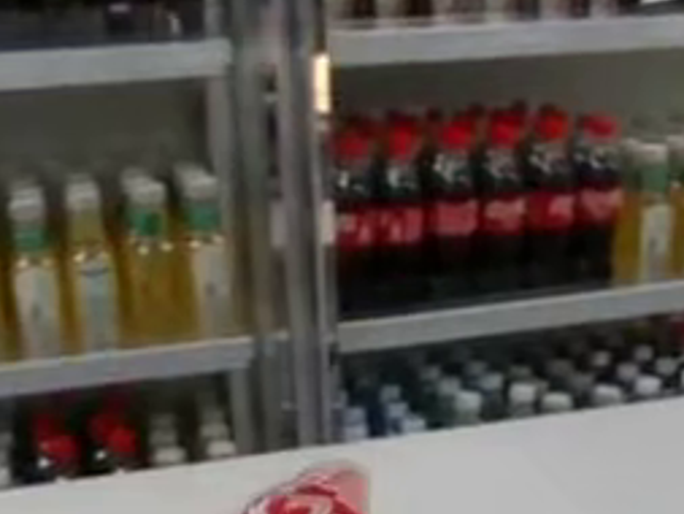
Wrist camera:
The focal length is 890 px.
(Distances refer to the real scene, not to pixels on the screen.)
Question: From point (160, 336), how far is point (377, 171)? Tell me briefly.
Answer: Around 35.3 cm.

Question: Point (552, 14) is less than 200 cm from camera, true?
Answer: yes

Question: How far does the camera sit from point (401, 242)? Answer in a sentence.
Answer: It's roughly 118.3 cm from the lens.

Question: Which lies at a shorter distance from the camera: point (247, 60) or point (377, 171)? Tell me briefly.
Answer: Looks like point (247, 60).

